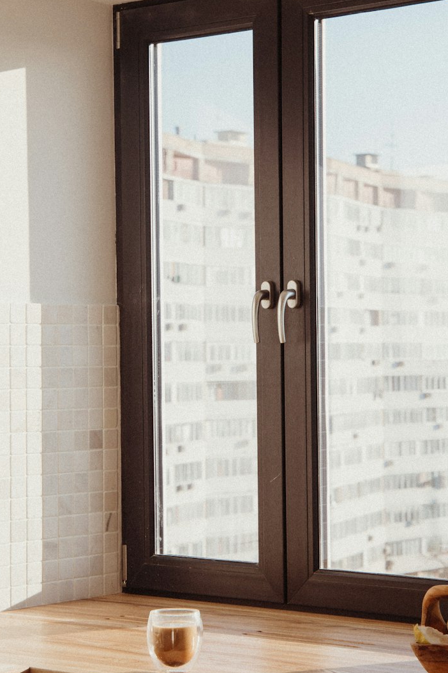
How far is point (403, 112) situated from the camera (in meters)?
2.60

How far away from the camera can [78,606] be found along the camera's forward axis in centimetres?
284

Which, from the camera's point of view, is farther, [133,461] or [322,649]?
[133,461]

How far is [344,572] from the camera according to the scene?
2.67m

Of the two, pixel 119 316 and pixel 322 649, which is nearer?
pixel 322 649

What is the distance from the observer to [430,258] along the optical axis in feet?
8.45

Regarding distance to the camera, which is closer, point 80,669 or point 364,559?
point 80,669

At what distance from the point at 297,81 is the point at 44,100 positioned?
644 millimetres

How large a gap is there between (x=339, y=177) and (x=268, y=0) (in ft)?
1.54

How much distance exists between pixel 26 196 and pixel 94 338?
0.40m

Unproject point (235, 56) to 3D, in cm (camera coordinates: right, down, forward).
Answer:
(3, -69, 285)

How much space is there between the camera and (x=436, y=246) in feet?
8.41

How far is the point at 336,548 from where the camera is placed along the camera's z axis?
270 centimetres

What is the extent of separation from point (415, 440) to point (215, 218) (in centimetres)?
75

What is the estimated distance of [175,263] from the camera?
2.95 metres

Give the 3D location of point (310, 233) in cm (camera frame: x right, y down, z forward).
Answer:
(20, -24, 271)

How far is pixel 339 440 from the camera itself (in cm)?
269

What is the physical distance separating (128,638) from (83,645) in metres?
0.11

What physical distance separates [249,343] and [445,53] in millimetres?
818

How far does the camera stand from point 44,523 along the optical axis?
9.37 ft

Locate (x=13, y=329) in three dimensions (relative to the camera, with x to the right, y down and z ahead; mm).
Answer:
(-506, -16, 2794)
